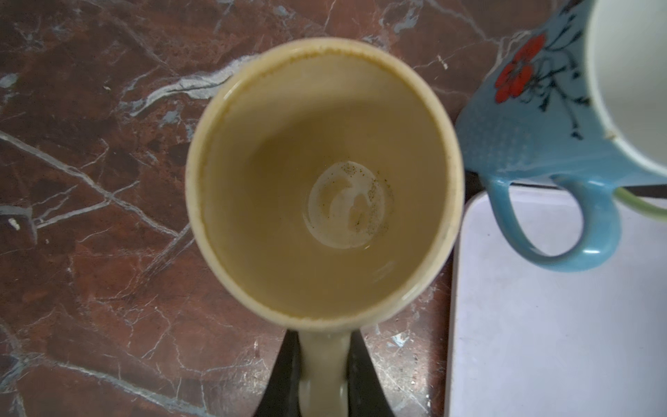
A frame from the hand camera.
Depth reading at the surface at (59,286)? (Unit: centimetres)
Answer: 16.1cm
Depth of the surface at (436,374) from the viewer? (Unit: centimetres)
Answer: 18.0cm
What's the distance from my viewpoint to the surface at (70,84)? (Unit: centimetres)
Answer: 16.2cm
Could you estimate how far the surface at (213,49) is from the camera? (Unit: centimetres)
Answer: 17.0cm
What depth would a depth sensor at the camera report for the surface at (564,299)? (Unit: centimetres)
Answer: 18.6cm
